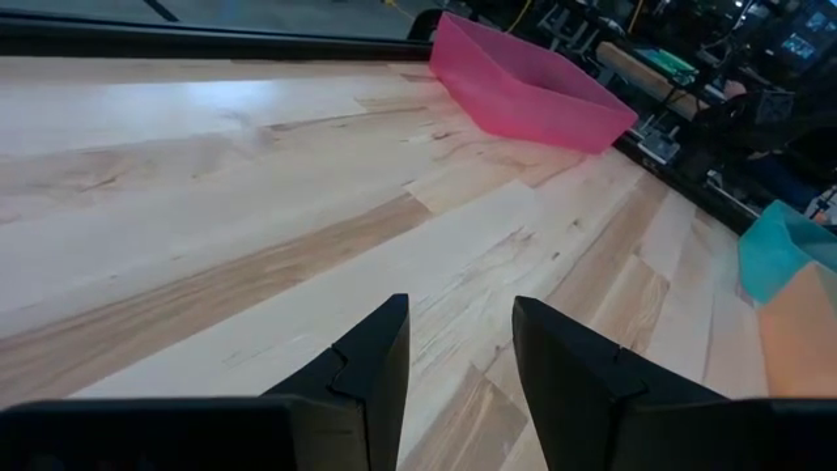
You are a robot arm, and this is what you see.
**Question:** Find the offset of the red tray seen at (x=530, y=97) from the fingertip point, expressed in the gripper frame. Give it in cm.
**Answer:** right: 10.6; up: 4.4; forward: 39.1

